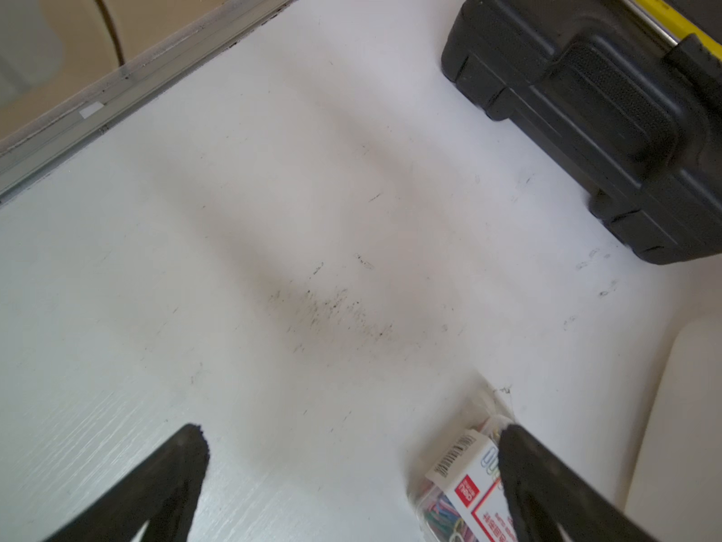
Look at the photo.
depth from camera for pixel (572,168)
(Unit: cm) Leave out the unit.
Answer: 24.6
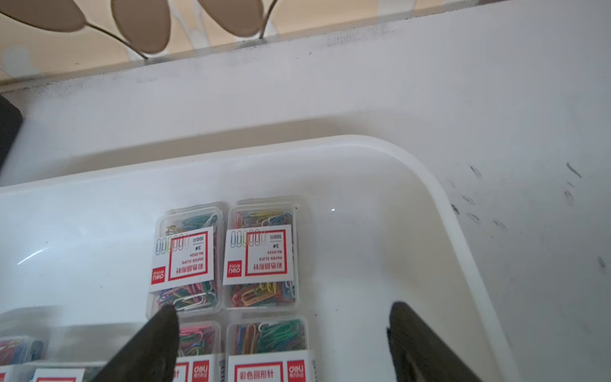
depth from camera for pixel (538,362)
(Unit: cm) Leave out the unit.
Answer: 19.1
